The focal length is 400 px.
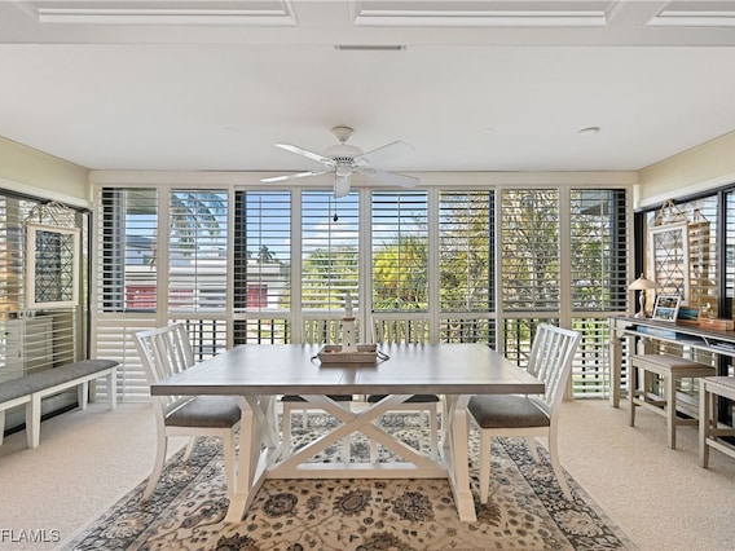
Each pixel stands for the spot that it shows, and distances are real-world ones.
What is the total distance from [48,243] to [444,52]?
3.92m

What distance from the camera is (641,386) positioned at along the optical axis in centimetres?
389

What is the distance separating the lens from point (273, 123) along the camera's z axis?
295cm

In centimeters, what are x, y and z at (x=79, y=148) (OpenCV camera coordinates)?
(-248, -110, 359)

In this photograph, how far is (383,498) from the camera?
238 centimetres

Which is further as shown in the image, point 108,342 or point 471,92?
point 108,342

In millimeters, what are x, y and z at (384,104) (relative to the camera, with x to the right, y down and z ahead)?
(117, -1102, 2585)

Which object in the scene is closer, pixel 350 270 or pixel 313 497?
pixel 313 497

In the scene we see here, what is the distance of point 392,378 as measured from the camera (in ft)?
7.32

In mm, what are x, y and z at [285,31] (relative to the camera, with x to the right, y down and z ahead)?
(-316, -947, 1580)

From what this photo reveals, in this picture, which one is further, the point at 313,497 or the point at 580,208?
the point at 580,208

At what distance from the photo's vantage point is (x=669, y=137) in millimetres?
3112

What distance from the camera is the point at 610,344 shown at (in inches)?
156

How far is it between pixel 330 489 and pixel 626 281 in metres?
3.69

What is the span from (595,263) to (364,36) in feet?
12.1

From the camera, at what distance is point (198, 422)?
2399mm

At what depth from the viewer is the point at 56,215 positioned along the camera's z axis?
13.0 ft

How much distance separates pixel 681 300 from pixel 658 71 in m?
2.24

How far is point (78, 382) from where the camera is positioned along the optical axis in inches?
143

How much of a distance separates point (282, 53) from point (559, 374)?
2371 mm

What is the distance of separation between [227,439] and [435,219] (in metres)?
2.89
